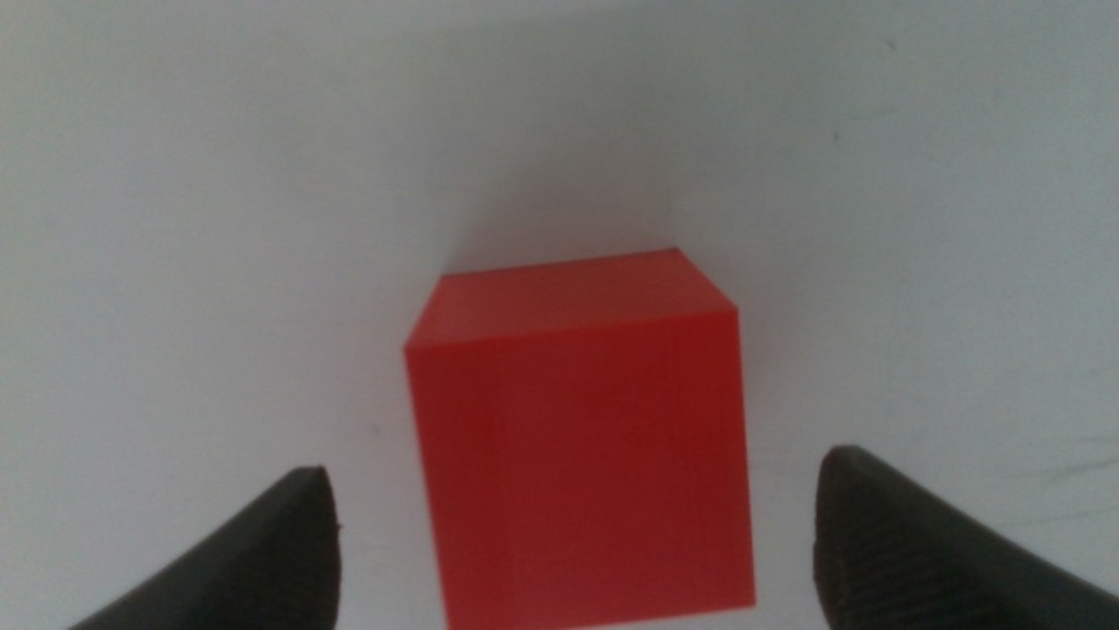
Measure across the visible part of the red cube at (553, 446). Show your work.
Real size: about 5.2 cm
Edges: (422, 461), (743, 425)
Apparent size = sqrt((743 - 422)^2 + (461 - 425)^2) = 323 px
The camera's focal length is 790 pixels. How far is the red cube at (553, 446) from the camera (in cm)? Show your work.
Depth = focal length * real size / apparent size = 790 * 5.2 / 323 = 12.7 cm
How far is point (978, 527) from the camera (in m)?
0.092
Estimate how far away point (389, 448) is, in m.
0.173
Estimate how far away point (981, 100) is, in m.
0.156
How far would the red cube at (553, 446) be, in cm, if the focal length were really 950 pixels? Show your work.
Depth = focal length * real size / apparent size = 950 * 5.2 / 323 = 15.3 cm
